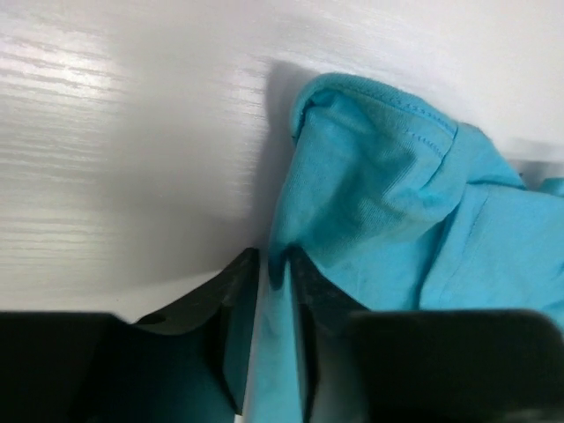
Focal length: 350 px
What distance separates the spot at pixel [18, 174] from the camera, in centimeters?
10.7 centimeters
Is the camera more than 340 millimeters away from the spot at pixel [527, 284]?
no
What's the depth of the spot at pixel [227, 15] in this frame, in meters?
0.109 meters
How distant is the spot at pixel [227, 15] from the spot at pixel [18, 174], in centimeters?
8.3 centimeters
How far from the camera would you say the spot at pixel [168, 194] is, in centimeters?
12.5 centimeters
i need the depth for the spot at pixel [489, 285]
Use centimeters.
18.1 centimeters
